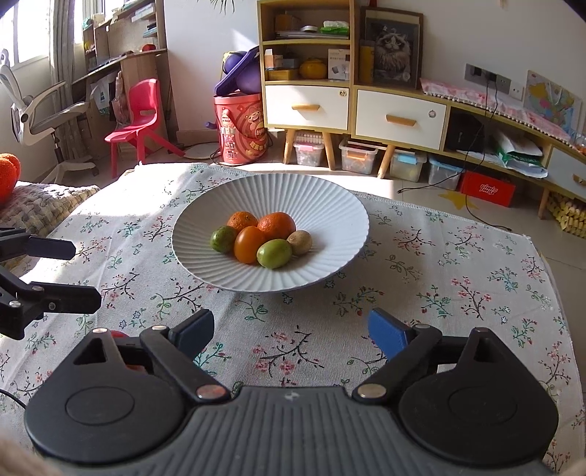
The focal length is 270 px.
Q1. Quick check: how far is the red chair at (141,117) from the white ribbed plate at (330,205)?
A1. ~1.498 meters

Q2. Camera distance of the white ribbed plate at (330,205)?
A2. ~0.320 meters

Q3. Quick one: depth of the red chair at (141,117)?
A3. ~1.273 meters

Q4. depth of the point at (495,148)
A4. ~0.885 meters

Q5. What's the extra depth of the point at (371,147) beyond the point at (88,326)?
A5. ~0.874 meters

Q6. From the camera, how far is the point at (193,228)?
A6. ~0.291 meters

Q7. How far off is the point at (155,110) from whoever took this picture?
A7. ~1.189 meters

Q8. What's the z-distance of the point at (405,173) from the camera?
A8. ~1.103 meters

